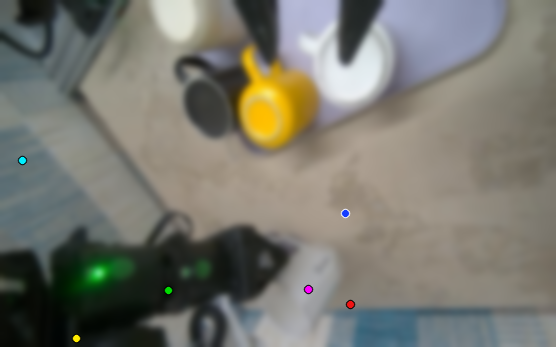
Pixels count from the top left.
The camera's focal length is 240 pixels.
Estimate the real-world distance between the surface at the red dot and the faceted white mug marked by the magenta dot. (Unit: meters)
0.330 meters.
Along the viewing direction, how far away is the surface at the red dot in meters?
0.536 meters.
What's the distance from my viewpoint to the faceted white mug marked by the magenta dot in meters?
0.281 meters.
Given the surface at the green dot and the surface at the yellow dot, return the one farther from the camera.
The surface at the green dot.
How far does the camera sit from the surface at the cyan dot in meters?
0.562 meters.
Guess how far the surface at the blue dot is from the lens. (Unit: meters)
0.431 meters.
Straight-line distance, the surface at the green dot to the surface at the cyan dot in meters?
0.575 meters.
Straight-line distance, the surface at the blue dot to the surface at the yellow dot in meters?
0.371 meters.
